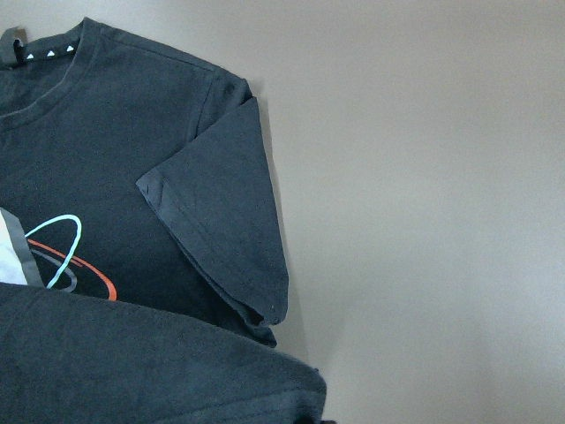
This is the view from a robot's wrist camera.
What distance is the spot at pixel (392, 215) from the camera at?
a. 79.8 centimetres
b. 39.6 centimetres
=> b. 39.6 centimetres
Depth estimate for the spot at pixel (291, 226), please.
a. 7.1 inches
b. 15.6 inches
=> b. 15.6 inches
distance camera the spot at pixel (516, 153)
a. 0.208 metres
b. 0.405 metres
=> b. 0.405 metres
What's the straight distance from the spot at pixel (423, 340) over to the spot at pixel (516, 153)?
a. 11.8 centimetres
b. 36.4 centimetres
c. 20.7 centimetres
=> c. 20.7 centimetres
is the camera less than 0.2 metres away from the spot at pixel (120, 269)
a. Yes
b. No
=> b. No
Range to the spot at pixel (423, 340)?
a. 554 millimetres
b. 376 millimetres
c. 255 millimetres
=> b. 376 millimetres
